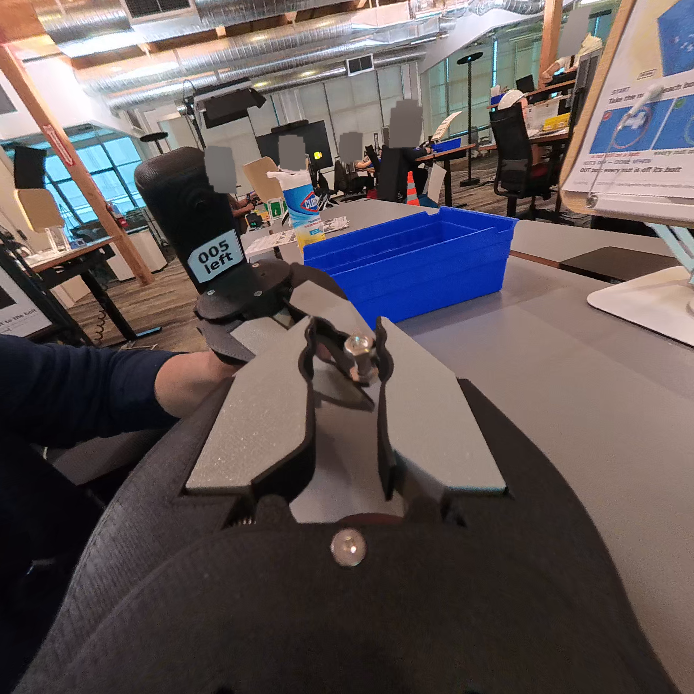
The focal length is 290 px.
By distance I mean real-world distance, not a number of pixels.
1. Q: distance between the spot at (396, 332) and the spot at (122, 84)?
roughly 704.4 cm
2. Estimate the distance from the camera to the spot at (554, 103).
roughly 256.6 cm
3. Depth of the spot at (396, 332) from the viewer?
roughly 11.8 cm
